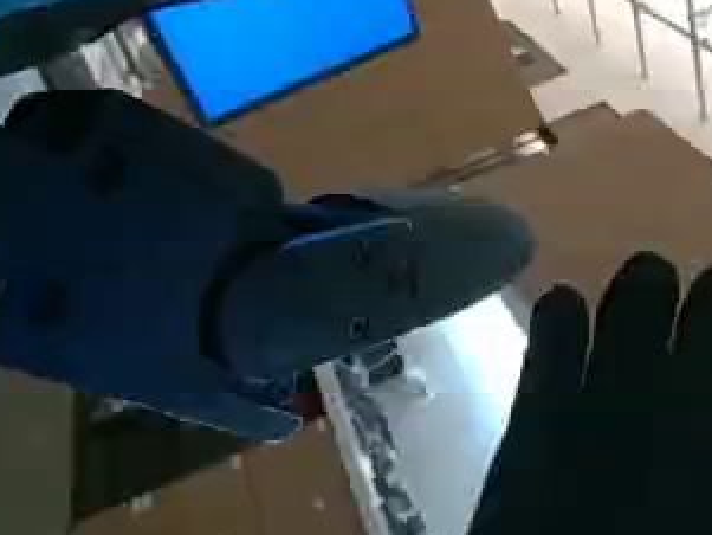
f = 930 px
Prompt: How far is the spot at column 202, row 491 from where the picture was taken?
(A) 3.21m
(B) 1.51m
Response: A

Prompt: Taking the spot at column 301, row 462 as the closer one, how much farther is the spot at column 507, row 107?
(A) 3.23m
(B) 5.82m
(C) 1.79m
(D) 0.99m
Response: D

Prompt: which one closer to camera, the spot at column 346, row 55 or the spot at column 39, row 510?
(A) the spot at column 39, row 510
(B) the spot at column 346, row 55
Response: B

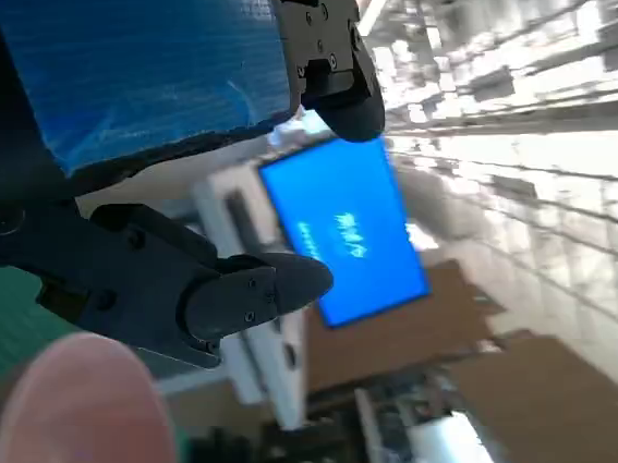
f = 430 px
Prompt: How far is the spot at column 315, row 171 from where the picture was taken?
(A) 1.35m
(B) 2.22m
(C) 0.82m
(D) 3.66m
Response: A

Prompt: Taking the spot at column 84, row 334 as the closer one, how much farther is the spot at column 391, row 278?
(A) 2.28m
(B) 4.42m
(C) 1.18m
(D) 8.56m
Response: C

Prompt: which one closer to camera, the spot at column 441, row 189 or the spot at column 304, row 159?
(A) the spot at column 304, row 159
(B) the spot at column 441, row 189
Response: A

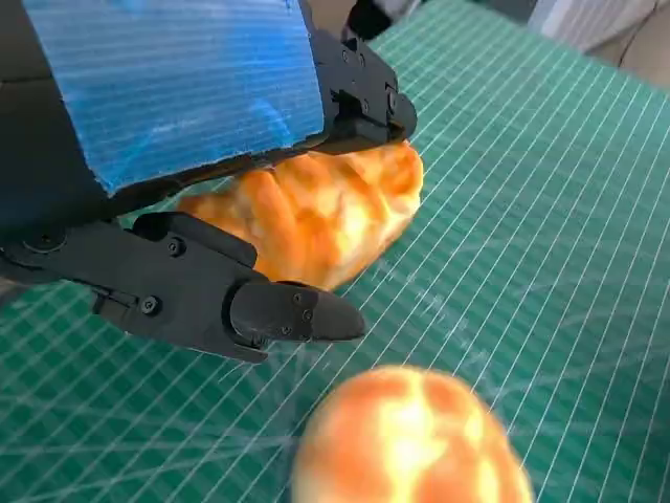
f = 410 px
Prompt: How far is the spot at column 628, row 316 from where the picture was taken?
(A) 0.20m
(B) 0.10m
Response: A

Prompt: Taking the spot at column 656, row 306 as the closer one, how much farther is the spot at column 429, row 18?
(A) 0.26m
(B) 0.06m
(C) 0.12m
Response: C

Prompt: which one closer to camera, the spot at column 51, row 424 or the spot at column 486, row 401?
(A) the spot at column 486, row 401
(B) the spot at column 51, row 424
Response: B

